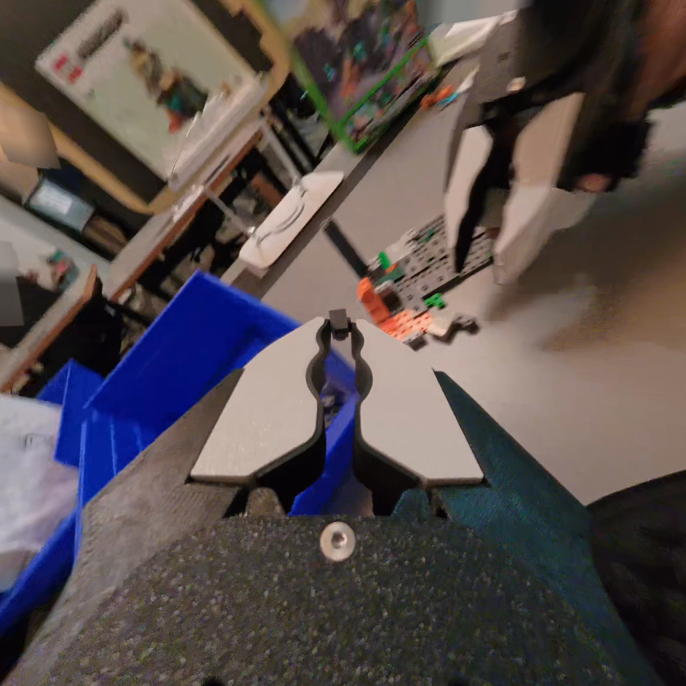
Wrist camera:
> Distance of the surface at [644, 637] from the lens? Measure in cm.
10.9 centimetres
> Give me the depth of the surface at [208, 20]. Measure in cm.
39.6 centimetres
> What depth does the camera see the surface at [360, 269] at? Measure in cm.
33.2 centimetres
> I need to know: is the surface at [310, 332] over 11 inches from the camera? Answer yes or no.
no
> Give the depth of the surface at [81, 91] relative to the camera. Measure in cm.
37.4 centimetres
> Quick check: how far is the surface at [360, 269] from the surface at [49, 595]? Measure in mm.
562 millimetres
